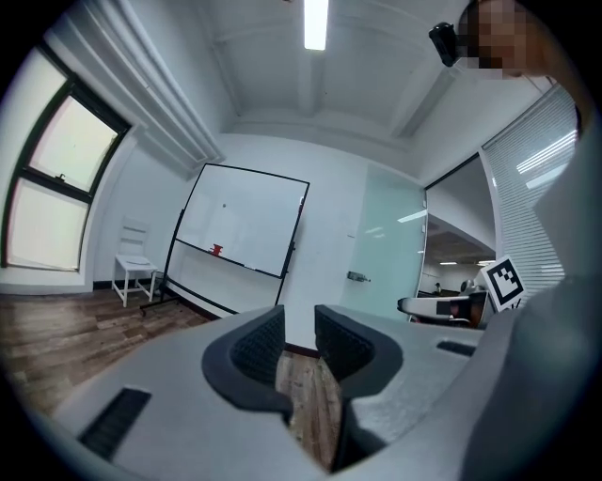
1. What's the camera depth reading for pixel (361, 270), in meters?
1.47 m
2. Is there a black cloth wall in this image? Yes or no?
no
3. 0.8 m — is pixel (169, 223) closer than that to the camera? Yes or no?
no
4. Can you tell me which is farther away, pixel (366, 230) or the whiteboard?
pixel (366, 230)
